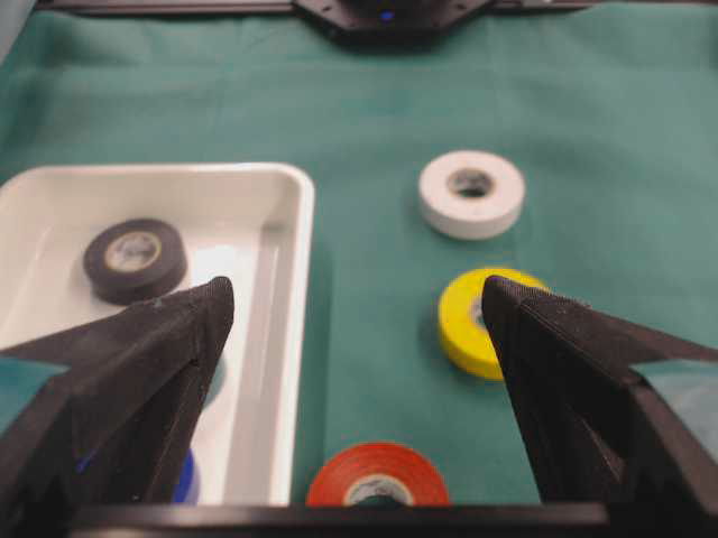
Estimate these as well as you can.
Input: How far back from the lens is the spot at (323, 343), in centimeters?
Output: 45.8
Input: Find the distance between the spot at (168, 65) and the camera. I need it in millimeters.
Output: 671
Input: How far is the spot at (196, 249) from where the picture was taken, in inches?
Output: 20.2
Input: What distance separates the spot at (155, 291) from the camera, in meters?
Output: 0.476
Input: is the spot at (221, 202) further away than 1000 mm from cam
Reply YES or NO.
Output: NO
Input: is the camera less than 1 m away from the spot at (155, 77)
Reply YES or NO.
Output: YES
